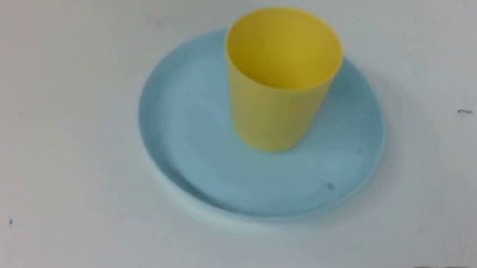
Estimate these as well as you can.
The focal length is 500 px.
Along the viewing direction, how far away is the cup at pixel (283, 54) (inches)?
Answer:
13.5 inches
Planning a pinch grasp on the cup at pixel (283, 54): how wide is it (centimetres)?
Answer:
6.2 centimetres
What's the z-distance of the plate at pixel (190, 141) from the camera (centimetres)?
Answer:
36.5 centimetres
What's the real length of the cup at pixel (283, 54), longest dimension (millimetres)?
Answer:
96 millimetres
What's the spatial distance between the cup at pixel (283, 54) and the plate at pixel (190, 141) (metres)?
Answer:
0.090 metres
